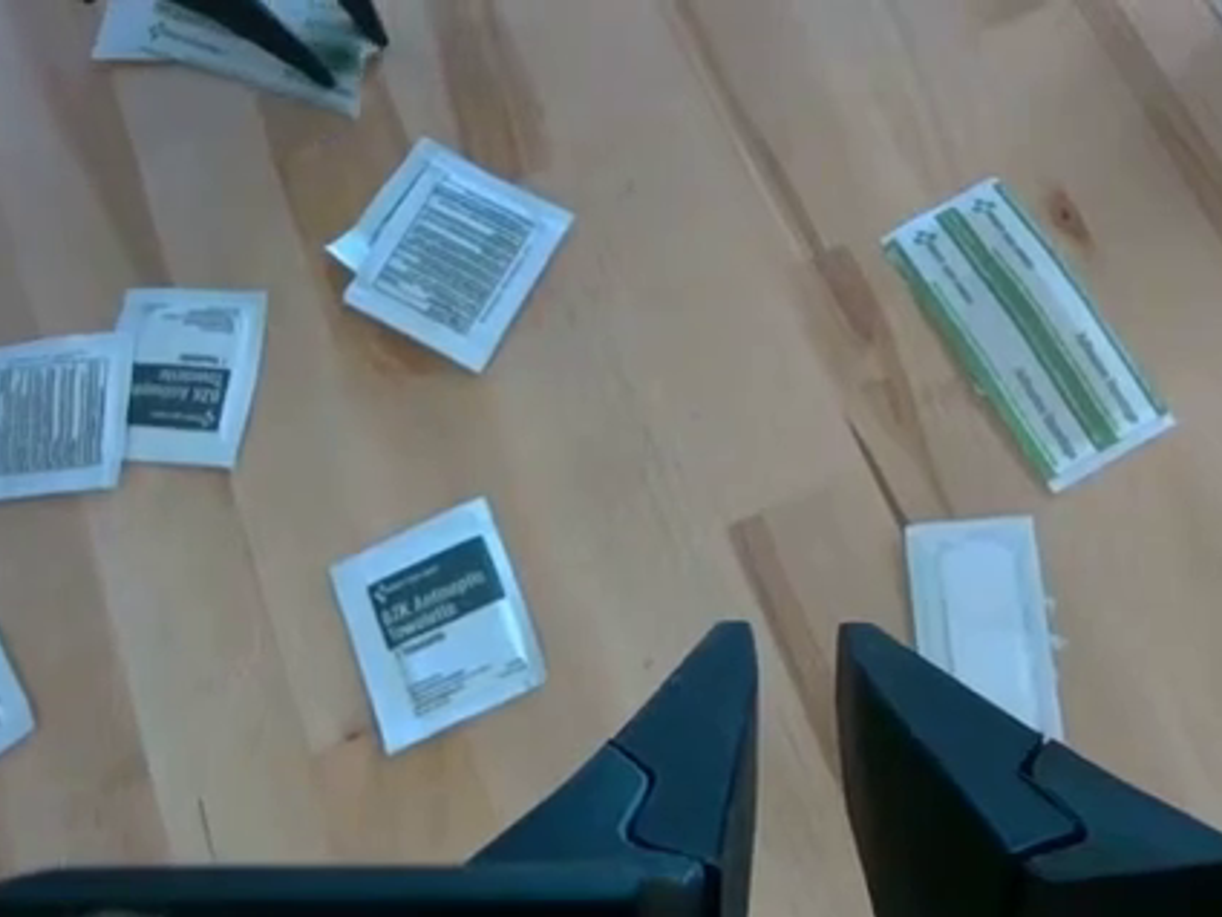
Query: 8cm: is the thin white packet at (430, 595) wider than that?
Result: no
Query: Give an estimate of the distance between the greenish strip at (1033, 327) and the thin white packet at (430, 595).
Result: ~18.6cm
